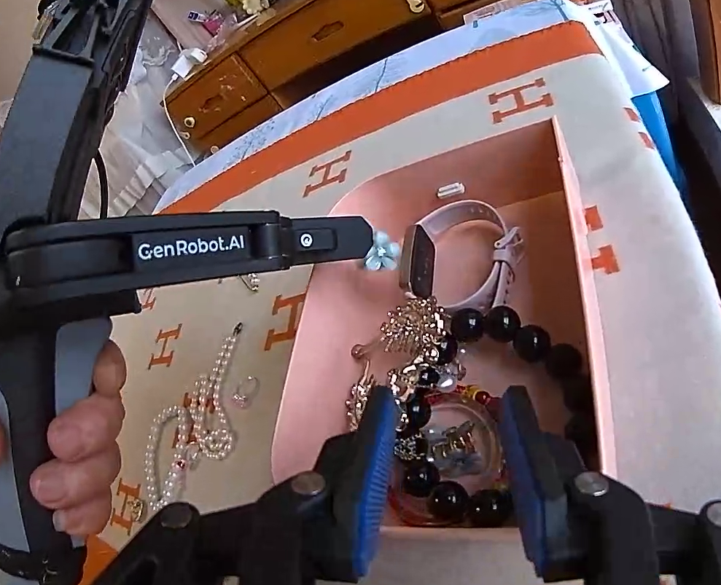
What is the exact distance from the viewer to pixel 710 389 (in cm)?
12.4

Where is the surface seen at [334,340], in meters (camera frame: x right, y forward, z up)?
(-0.013, 0.221, -0.024)

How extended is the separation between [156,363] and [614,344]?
0.373 metres

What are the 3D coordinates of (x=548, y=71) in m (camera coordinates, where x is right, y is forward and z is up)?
(0.138, 0.290, 0.172)

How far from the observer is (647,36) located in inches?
28.01

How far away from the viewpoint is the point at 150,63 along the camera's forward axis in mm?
1238

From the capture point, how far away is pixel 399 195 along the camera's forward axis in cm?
24.3

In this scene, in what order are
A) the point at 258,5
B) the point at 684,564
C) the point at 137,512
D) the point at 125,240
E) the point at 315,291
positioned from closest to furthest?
the point at 684,564, the point at 125,240, the point at 315,291, the point at 137,512, the point at 258,5

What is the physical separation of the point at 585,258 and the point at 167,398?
328 mm

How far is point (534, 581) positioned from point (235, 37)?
133.9 cm

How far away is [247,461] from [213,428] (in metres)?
0.047

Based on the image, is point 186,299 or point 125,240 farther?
point 186,299

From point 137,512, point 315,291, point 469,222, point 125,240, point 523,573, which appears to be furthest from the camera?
point 137,512

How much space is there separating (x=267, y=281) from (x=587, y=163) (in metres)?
0.239

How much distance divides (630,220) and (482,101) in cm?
17.7

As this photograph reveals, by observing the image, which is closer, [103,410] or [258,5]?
[103,410]

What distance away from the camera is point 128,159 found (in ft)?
4.175

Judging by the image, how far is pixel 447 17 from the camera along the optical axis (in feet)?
2.769

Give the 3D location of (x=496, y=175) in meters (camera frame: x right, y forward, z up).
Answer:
(0.070, 0.219, 0.061)

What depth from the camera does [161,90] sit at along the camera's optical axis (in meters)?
1.288

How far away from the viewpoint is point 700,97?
1.980 ft

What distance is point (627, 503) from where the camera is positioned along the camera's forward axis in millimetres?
63

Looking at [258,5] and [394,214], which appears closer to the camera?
[394,214]
